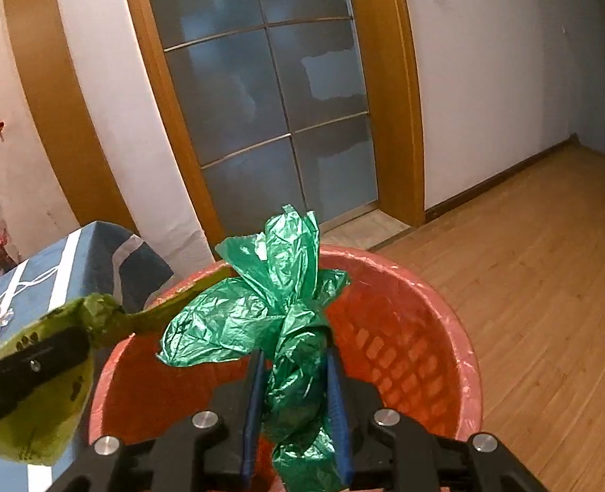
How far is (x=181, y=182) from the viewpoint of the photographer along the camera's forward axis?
962 millimetres

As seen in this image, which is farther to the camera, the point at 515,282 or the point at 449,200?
the point at 449,200

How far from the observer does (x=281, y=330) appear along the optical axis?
0.12m

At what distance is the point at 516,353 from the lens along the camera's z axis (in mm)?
906

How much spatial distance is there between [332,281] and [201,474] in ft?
0.33

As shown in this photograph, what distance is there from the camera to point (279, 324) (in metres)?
0.12

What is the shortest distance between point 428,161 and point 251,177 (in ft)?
2.81

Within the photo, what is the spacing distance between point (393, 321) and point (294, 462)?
19.1cm

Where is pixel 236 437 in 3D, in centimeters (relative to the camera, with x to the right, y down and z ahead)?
(-1.6, 4.7, 6.9)

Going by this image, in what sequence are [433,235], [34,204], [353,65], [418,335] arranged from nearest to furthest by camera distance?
[418,335], [34,204], [353,65], [433,235]

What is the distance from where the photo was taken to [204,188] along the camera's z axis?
39.20 inches

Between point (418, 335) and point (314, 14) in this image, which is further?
point (314, 14)

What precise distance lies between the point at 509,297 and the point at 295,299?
1.31 m

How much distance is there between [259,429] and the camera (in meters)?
0.08

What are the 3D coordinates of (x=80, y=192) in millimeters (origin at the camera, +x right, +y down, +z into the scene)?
(-653, -174, 794)

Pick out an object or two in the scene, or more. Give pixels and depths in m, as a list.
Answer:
- crumpled bright green plastic bag (277, 303): 0.130 m
- basket (429, 335): 0.217 m

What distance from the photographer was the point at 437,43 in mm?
1220

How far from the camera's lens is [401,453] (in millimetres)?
59
